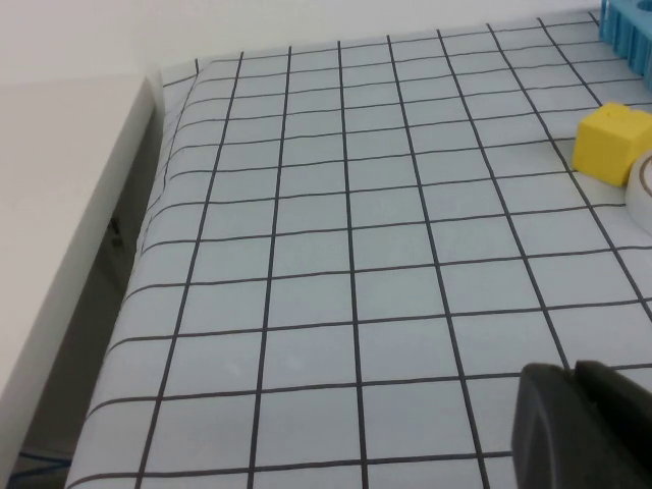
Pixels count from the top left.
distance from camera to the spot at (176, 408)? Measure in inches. Approx. 11.4 inches.
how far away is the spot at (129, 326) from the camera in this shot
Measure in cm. Approx. 33.5 centimetres.
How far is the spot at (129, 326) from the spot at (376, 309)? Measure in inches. Approx. 5.2 inches.
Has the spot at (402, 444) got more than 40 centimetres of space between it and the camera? No.
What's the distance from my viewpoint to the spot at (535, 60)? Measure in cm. Approx. 53.5 centimetres.
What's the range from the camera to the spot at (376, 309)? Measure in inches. Approx. 12.9 inches.
